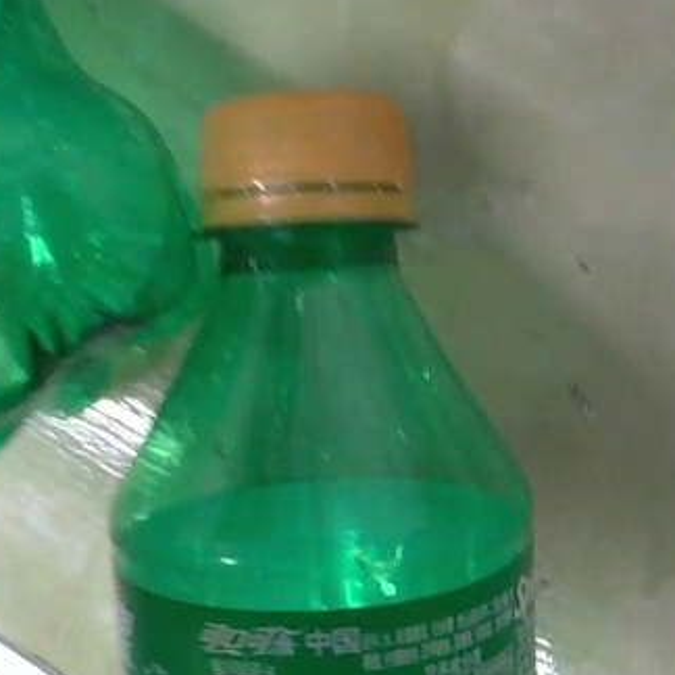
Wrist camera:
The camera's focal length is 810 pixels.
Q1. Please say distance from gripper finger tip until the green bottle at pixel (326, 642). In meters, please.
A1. 0.003 meters.

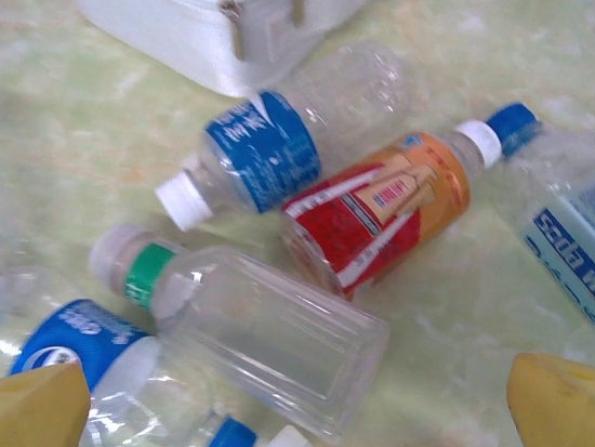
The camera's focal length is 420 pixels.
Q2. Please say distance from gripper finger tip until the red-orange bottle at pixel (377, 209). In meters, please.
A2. 0.129 meters.

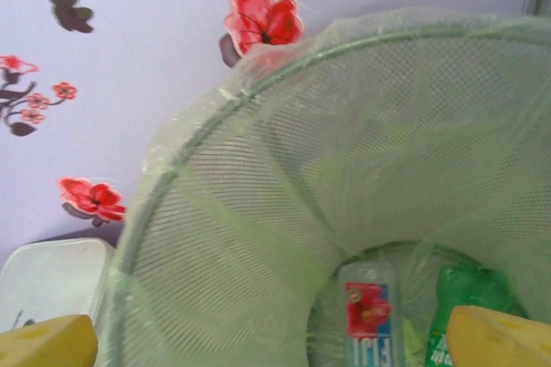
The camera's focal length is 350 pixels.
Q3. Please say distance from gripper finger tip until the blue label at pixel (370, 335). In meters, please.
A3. 0.312 meters.

